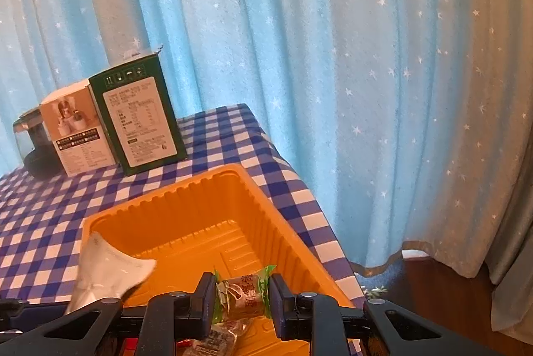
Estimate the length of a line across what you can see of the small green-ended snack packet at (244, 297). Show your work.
True size ≈ 2.0 cm
Opposite edges: (242, 275), (246, 318)
Size in the image = √((246 - 242)² + (318 - 275)²) = 43 px
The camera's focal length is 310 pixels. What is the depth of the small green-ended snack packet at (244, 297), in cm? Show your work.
Distance = focal length × true size / size in the image = 310 × 2.0 / 43 = 14.4 cm
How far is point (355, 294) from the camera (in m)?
0.28
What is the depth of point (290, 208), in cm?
40.7
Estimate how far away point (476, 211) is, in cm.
87.6
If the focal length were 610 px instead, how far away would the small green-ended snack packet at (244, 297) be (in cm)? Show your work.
Distance = focal length × true size / size in the image = 610 × 2.0 / 43 = 28.4 cm
